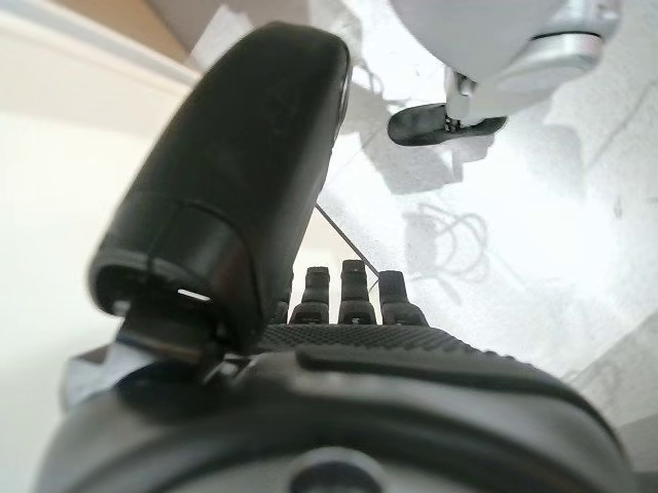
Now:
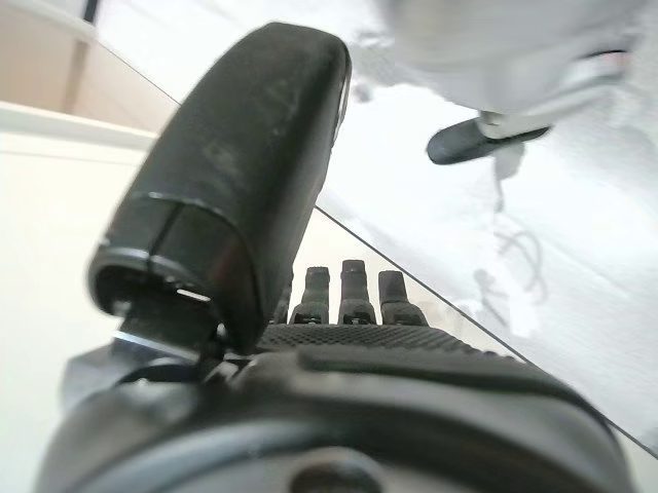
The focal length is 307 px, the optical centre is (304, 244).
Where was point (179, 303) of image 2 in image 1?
on the gripper
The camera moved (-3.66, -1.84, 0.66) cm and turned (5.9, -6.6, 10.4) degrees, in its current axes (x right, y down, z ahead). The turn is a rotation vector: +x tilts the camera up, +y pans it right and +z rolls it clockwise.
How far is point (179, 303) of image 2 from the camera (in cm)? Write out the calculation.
Match in image 1: it moves with the camera, so can't triangulate
Depth by eye ≈ 5.6 cm
